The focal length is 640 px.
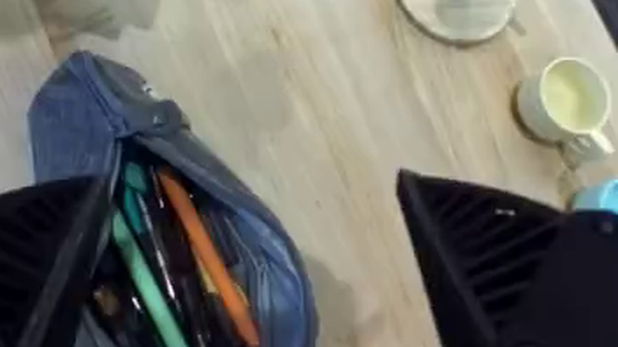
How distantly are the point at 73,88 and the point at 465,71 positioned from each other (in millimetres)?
284

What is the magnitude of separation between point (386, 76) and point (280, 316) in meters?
0.201

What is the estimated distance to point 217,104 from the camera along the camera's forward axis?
1.392 ft

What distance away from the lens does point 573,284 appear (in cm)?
13.2

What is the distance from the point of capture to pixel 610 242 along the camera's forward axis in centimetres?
14.3

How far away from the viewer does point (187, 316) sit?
0.362 metres

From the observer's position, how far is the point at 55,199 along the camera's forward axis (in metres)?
0.157

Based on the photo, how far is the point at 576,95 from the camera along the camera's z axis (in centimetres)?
48.3

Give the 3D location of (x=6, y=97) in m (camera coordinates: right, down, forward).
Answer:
(-0.189, -0.047, 0.384)

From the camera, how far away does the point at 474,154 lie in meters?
0.474

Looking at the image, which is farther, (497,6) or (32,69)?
(497,6)

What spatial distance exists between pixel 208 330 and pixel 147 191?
86 mm

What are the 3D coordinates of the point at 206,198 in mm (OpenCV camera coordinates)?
(-59, 14, 368)

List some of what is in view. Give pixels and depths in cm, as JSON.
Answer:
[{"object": "yellow cup", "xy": [569, 101], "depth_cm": 48.4}, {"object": "bag", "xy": [88, 117], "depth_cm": 33.2}]

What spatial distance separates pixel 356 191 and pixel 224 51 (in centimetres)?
13.0

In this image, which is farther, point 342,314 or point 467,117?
point 467,117

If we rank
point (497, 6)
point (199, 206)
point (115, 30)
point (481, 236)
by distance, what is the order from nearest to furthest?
point (481, 236), point (199, 206), point (115, 30), point (497, 6)

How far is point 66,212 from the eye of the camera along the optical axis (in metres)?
0.155
